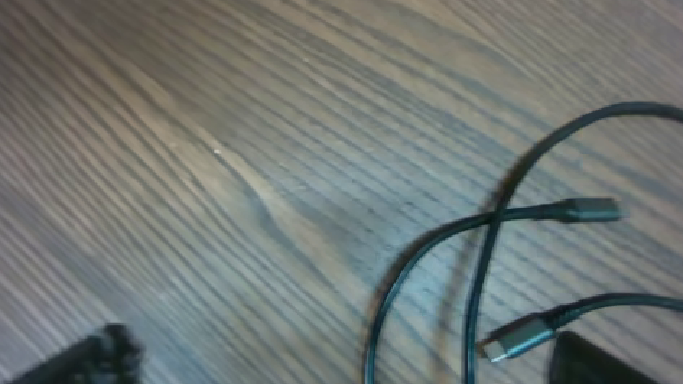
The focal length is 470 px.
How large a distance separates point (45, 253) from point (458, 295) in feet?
0.58

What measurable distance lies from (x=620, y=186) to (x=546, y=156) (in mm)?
36

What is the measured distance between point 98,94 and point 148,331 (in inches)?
4.27

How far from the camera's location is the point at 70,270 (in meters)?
0.20

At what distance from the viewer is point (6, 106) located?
0.694 ft

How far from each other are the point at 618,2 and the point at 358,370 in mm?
218

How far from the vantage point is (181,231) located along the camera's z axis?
204 millimetres

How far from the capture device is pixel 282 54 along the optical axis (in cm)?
21.9

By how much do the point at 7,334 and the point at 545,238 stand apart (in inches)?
9.13

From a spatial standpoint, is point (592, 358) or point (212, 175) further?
point (212, 175)

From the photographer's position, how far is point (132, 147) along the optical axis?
0.21 meters

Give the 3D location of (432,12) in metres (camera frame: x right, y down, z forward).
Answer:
(0.045, -0.088, 0.226)

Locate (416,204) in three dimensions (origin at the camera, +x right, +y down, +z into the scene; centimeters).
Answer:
(3.4, 0.5, 20.8)

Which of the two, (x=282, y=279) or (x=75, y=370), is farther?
(x=282, y=279)

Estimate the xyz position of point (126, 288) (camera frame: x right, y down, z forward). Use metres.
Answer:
(-0.091, 0.040, 0.199)

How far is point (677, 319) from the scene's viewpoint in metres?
0.20

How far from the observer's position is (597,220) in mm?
209

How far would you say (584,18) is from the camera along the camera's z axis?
227 millimetres

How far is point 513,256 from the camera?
20.6 centimetres

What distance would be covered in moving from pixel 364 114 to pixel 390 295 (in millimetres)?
82
